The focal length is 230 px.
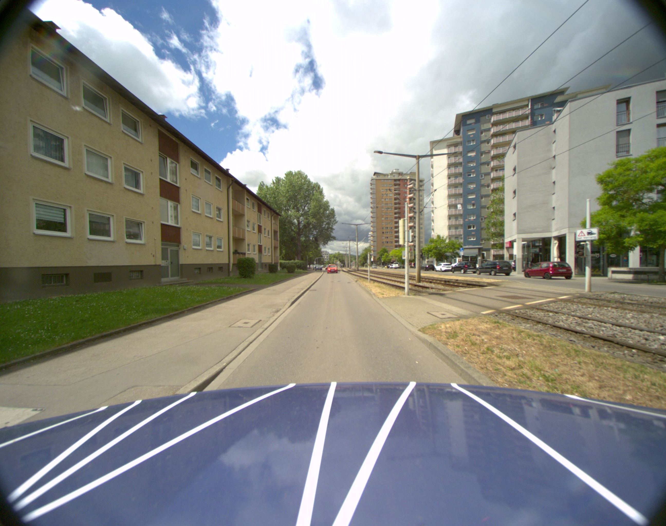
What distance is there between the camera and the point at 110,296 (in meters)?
9.39

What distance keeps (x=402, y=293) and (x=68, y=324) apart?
10.8 meters

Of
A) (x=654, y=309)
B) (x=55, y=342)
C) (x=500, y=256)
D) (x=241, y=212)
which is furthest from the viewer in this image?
(x=500, y=256)

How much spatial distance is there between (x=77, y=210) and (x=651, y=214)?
28.0 meters

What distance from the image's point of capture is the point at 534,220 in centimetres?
2650

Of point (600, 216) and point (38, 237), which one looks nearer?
point (38, 237)

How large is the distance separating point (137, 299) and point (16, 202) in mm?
4692

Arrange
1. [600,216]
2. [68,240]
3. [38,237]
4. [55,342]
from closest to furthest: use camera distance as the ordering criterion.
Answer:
[55,342] < [38,237] < [68,240] < [600,216]

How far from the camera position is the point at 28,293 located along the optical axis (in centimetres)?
809

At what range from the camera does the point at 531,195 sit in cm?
2657

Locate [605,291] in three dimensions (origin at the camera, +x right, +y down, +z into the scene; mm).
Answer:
(12792, 1209, 11039)

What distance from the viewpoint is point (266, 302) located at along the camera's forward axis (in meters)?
9.59

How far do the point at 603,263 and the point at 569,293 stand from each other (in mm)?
20359

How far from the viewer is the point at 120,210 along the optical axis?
11.5 m

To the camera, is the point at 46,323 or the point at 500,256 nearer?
the point at 46,323

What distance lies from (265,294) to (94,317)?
20.8 feet

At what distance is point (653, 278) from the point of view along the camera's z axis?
15351mm

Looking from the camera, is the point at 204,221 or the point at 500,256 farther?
the point at 500,256

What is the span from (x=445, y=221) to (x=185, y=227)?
64.4 metres

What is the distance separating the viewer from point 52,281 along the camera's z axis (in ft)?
28.9

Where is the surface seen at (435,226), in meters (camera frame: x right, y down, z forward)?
(28.54, -11.09, 65.85)

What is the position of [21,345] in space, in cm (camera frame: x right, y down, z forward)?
(-566, 144, 423)

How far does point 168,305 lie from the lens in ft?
26.7
